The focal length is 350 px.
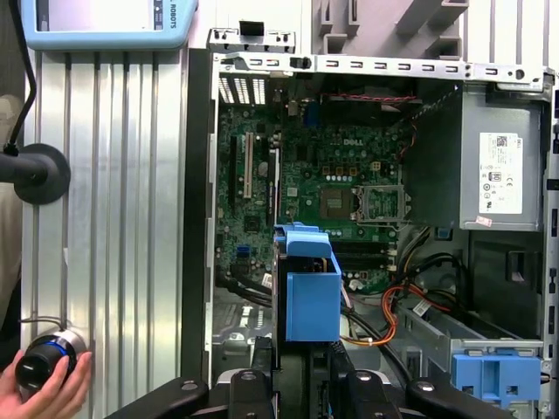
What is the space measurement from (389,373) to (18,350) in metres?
0.485

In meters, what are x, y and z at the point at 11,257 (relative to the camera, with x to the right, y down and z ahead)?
(-0.378, 0.063, 0.481)

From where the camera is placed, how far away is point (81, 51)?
0.466 metres

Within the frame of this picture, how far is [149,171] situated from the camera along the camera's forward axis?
47.5 centimetres

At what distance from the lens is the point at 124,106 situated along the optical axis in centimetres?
47.4

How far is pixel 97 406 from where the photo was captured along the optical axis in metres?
0.473

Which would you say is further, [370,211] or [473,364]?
[370,211]

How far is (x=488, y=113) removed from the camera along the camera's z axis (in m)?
0.331

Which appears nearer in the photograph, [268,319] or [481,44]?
[268,319]

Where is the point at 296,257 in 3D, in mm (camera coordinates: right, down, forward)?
(6, 17, 135)

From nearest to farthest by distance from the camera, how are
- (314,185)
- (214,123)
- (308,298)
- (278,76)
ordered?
(308,298), (214,123), (278,76), (314,185)

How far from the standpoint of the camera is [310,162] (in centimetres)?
46.6

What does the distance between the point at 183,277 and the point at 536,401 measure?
0.356 metres

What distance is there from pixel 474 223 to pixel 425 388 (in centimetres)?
27.0

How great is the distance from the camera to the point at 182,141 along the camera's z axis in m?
0.476

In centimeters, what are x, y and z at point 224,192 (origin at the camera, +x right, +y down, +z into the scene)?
(-7.3, -2.8, 46.0)

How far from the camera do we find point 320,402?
134 mm

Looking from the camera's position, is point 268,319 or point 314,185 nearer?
point 268,319

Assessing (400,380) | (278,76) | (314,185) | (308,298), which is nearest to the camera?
(308,298)

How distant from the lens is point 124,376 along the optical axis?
47.4cm

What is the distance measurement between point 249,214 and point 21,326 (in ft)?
1.141

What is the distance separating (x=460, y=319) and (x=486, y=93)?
0.257 meters

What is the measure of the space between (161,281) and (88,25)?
350mm
